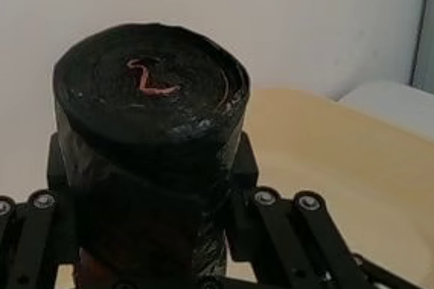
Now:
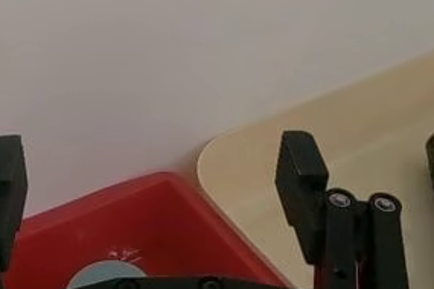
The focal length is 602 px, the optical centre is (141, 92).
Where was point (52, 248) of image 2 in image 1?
out of view
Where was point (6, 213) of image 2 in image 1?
on the gripper
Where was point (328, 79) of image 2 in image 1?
hidden
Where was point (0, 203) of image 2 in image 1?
on the gripper
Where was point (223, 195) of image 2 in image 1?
out of view
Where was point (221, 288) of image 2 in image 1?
on the gripper
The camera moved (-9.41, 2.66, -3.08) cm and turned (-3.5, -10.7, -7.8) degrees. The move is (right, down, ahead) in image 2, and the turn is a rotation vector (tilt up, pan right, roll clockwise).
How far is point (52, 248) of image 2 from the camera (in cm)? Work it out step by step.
In image 1: out of view, so can't triangulate
Estimated depth ≈ 41.7 cm
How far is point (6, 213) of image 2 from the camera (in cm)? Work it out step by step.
In image 1: it moves with the camera, so can't triangulate
Estimated depth ≈ 15.5 cm
